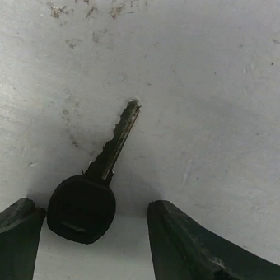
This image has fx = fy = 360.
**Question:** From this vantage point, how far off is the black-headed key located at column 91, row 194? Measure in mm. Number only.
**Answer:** 138

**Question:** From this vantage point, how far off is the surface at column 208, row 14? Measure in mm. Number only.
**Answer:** 125

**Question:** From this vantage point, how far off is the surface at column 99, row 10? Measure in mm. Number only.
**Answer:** 121

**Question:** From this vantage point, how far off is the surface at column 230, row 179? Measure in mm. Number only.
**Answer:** 148

